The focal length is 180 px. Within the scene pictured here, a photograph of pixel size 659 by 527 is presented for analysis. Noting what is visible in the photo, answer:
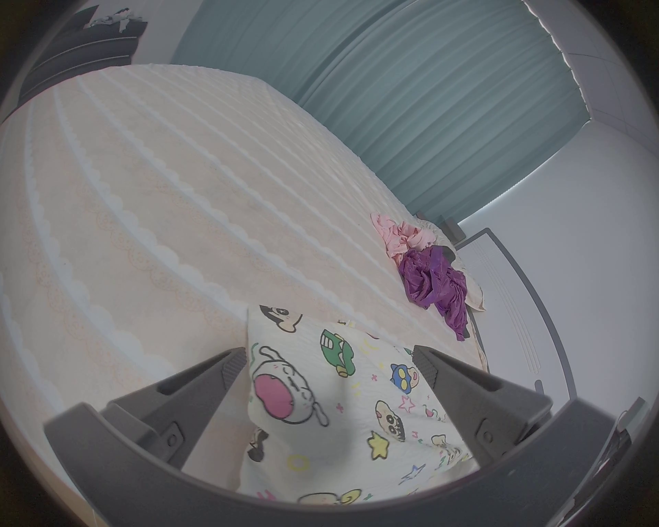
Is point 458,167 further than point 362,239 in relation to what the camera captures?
Yes

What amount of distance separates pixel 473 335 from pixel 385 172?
1.355 meters

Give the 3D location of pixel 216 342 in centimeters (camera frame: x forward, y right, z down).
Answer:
(12.2, -9.0, 6.4)

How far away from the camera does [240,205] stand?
0.212 metres

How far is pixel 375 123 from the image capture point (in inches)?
44.09

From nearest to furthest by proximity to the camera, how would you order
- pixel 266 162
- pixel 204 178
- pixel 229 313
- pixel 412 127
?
1. pixel 229 313
2. pixel 204 178
3. pixel 266 162
4. pixel 412 127

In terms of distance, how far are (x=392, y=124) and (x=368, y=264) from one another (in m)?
1.363

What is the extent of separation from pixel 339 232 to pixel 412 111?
1.399 meters

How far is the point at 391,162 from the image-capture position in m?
1.297

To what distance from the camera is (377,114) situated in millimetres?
1071

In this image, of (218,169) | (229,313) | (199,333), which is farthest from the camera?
(218,169)

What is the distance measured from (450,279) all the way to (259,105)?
0.883 meters

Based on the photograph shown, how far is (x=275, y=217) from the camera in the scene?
24.5 cm

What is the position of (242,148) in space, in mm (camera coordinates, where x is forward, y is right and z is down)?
(277, -159, -216)

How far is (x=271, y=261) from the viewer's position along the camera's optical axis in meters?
0.202

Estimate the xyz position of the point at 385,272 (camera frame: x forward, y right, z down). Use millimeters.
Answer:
(388, 128, 19)

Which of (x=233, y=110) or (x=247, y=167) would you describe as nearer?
(x=247, y=167)

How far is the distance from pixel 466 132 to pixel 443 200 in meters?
0.644

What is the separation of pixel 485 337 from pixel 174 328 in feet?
4.324

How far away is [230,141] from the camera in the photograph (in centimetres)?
26.2

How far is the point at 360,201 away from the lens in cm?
53.0

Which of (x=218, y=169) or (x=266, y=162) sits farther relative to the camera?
(x=266, y=162)

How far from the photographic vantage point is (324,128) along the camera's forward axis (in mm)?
911
